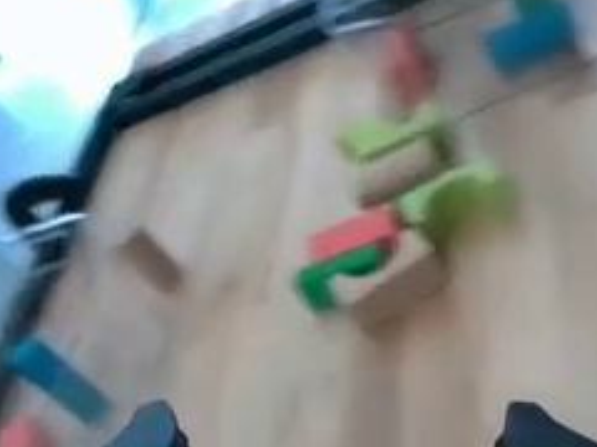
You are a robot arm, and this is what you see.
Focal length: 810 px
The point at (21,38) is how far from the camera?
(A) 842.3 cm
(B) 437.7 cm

B

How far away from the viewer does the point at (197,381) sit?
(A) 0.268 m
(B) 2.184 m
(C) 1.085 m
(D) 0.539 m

D

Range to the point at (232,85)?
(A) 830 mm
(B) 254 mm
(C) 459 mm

A

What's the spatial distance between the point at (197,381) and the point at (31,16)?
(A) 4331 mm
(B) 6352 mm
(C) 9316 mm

A

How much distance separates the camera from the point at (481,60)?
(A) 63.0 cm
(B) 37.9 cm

A

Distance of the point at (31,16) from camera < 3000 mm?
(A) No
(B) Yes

A

